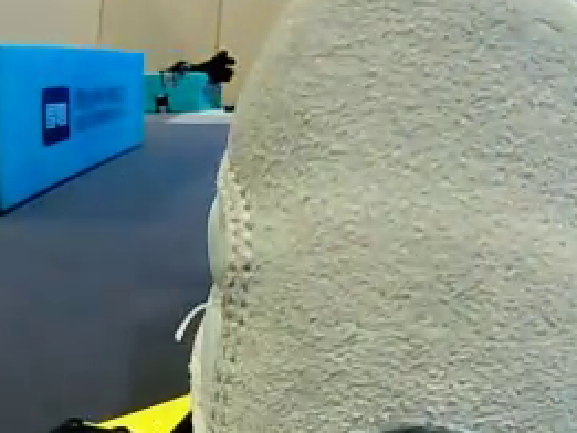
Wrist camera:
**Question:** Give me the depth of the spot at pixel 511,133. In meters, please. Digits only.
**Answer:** 0.060

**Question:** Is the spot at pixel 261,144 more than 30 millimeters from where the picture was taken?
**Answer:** Yep

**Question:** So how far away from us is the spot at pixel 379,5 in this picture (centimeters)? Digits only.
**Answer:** 6.3

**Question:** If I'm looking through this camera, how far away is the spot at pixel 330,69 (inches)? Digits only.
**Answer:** 2.5

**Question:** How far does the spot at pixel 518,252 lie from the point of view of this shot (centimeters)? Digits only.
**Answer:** 5.9

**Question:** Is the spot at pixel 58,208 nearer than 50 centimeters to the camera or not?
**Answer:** Yep

